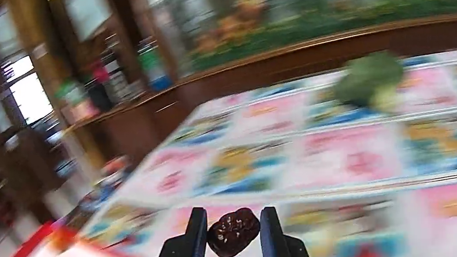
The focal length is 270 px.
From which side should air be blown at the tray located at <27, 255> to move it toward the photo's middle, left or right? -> Left.
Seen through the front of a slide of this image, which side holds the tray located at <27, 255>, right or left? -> Left.
